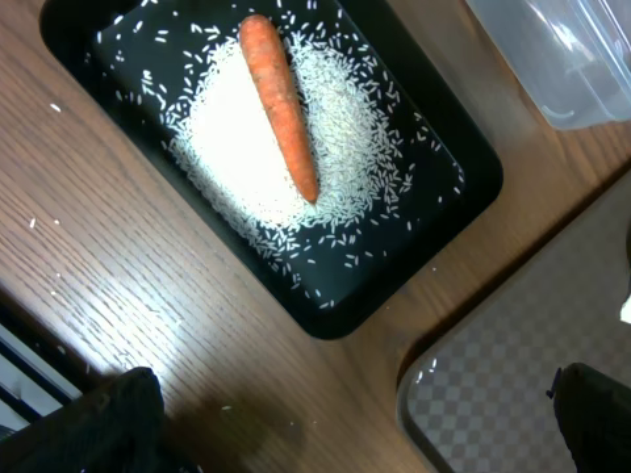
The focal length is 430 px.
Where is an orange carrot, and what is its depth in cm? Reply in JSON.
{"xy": [263, 51], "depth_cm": 28.0}
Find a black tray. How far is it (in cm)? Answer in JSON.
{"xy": [462, 166], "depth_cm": 34.3}
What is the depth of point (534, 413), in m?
0.38
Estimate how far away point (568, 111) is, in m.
0.34
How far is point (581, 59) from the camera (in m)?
0.29
